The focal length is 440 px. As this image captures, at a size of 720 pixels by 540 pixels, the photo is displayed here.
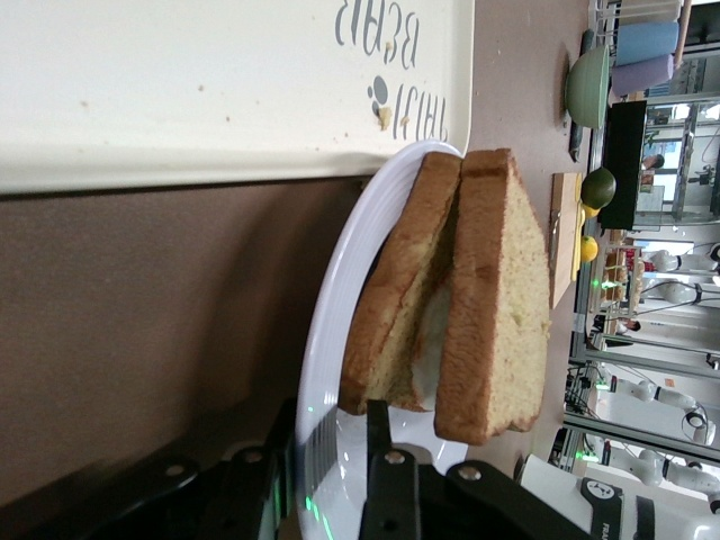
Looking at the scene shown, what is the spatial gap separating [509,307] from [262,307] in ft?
0.32

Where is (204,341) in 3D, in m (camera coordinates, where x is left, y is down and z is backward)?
(0.051, 0.021, -0.139)

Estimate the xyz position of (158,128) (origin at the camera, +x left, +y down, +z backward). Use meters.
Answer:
(0.056, -0.040, -0.117)

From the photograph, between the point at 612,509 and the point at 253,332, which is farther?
the point at 612,509

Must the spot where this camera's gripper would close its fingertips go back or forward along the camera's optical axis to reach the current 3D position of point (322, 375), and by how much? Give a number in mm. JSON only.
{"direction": "back", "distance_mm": 26}

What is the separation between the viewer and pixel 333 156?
0.19 m

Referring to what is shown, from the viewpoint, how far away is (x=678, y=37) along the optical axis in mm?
874

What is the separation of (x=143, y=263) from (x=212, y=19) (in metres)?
0.07

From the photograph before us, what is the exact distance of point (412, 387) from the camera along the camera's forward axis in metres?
0.20

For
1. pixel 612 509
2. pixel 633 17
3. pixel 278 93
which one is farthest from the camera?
pixel 633 17

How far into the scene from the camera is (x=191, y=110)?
0.412ft

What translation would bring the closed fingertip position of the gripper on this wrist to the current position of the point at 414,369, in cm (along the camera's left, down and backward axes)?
(-3.3, -2.0, -3.3)

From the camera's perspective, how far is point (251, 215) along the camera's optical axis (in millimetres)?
152

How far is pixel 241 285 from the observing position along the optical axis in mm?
151

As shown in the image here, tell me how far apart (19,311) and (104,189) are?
0.111ft

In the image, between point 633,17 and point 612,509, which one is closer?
point 612,509

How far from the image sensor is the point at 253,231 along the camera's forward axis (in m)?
0.15

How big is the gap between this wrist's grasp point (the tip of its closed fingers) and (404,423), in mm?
78

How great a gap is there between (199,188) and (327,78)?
7.9cm

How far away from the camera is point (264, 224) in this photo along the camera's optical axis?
0.16 m

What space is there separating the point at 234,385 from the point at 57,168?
0.285 ft

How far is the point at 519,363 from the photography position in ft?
0.62

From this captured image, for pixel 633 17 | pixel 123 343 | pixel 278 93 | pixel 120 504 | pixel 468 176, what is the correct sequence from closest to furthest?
pixel 120 504
pixel 123 343
pixel 278 93
pixel 468 176
pixel 633 17

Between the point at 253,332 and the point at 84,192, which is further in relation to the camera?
the point at 253,332

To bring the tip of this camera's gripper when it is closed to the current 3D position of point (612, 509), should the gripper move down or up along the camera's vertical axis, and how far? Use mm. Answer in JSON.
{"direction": "down", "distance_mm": 274}

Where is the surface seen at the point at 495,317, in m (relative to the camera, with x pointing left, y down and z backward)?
(-0.048, 0.016, -0.158)

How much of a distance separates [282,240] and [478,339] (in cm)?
8.2
